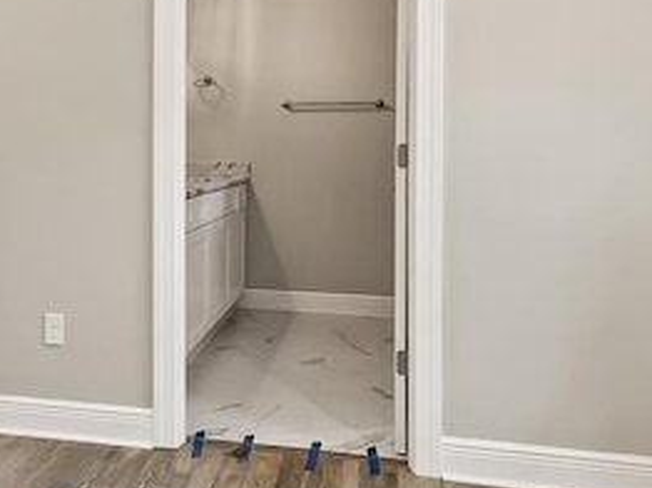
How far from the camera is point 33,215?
2.56 meters

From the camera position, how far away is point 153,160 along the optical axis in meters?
2.48

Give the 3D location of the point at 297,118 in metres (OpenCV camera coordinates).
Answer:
(-0.21, -0.86, 4.65)

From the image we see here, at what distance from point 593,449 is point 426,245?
820 mm

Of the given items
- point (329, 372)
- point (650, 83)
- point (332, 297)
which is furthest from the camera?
point (332, 297)

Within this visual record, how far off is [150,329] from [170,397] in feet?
0.83

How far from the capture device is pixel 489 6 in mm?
2299

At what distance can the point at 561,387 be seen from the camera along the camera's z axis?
8.03ft

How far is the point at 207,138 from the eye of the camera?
15.5ft

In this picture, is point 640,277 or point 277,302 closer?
point 640,277

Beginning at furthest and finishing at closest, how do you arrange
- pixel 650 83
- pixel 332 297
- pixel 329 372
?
pixel 332 297, pixel 329 372, pixel 650 83

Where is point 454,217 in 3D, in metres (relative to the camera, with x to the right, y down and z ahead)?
(0.41, -0.10, 2.41)

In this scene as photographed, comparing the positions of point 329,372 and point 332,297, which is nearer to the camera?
point 329,372

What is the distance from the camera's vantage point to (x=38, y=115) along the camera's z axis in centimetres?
250

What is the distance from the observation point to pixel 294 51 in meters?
4.58

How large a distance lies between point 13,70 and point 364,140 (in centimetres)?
257

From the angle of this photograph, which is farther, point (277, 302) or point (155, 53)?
point (277, 302)

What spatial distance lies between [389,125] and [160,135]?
7.90 ft

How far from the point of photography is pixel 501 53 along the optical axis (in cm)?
232

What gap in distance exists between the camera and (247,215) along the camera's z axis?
15.6 feet

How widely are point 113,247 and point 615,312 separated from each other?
171 centimetres

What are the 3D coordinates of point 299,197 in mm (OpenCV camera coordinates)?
(-202, -332, 4732)

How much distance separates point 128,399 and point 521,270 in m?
1.46
